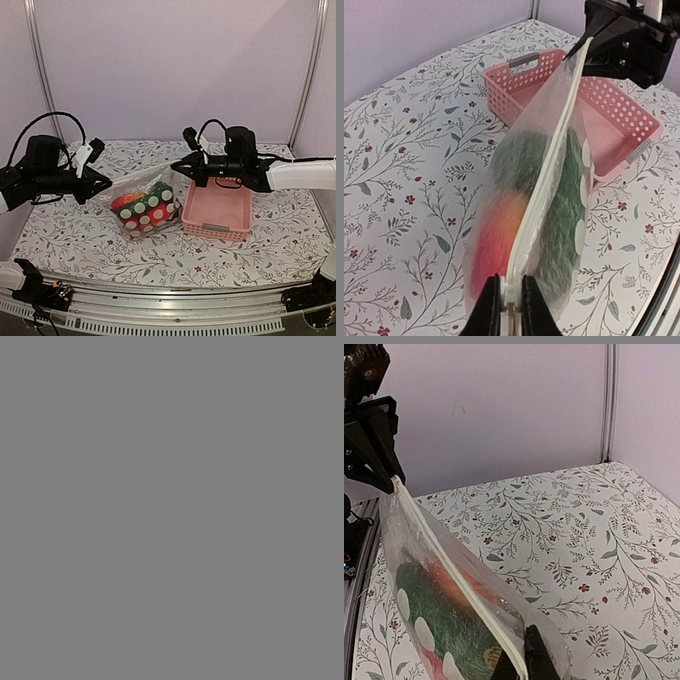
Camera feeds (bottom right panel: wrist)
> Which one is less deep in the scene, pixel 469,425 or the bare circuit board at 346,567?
bare circuit board at 346,567
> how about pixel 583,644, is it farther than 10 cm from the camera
yes
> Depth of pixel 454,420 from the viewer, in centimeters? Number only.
59.6
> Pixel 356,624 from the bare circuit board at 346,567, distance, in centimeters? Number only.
13.7
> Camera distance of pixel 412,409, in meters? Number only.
0.550
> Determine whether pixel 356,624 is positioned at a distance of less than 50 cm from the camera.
yes
